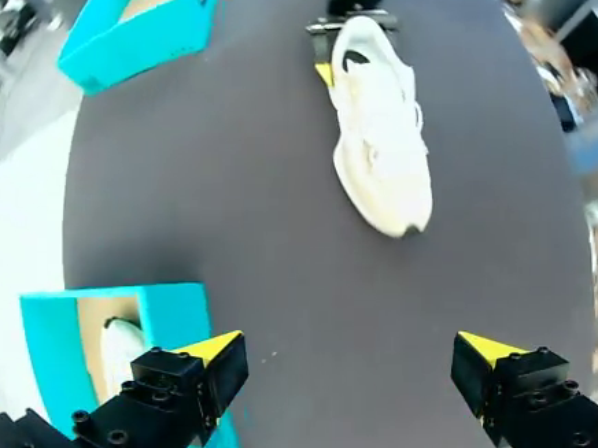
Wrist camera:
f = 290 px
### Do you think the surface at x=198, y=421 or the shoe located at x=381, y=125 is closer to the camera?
the surface at x=198, y=421

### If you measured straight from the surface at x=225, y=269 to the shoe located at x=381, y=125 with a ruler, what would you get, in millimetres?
269 millimetres

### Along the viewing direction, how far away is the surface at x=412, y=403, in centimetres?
32.6 centimetres

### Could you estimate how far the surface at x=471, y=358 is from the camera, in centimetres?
8.0 centimetres

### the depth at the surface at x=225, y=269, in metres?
0.384 metres

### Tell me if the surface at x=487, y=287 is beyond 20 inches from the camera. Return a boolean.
false

